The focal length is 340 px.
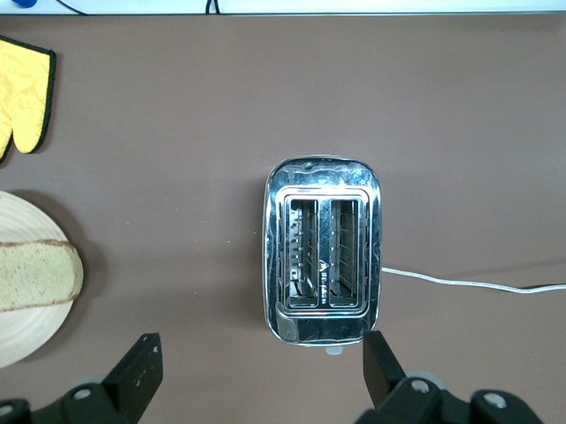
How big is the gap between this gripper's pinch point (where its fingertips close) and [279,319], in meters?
0.286

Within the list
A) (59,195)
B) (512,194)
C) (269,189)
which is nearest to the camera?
(269,189)

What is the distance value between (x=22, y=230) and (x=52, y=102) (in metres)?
0.229

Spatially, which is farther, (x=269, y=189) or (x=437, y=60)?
(x=437, y=60)

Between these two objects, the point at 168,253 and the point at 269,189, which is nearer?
the point at 269,189

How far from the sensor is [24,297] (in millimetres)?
585

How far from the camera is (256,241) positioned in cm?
61.7

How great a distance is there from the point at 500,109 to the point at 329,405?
0.640 metres

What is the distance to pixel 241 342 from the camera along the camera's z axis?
2.027 ft

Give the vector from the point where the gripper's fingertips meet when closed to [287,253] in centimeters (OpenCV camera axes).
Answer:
(1.4, -0.9, 27.6)

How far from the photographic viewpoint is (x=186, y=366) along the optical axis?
24.14 inches

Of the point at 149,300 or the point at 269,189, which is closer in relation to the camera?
the point at 269,189

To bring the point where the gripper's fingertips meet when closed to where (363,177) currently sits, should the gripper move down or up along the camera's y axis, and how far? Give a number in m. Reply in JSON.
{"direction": "up", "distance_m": 0.105}

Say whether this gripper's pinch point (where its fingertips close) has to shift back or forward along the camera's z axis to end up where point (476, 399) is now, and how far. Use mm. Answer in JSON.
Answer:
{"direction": "back", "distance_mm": 67}

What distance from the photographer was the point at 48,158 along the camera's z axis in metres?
0.599

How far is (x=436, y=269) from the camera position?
635 mm

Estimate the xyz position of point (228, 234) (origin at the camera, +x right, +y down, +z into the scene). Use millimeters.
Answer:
(-101, 38, 614)

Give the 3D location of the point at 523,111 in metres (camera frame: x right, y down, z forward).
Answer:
(0.452, -0.193, 0.641)

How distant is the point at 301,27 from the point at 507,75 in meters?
0.398

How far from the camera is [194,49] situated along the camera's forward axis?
61.0 cm

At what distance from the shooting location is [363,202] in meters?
0.446

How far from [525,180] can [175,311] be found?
69.5cm

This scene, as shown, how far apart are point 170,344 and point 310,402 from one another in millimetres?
278

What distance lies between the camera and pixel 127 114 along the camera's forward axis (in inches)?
23.81

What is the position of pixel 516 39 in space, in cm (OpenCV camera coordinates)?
(43.8, -32.9, 64.0)

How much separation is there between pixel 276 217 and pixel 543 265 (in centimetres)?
55.2

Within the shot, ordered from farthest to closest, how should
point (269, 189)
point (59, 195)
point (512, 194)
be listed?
1. point (512, 194)
2. point (59, 195)
3. point (269, 189)
